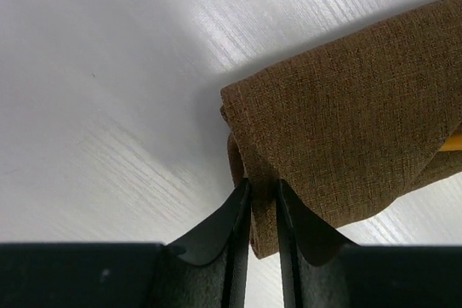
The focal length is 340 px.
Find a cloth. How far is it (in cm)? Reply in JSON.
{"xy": [379, 111], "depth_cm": 15.0}
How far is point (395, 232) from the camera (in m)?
0.218
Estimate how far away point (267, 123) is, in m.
0.140
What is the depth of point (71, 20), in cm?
12.5
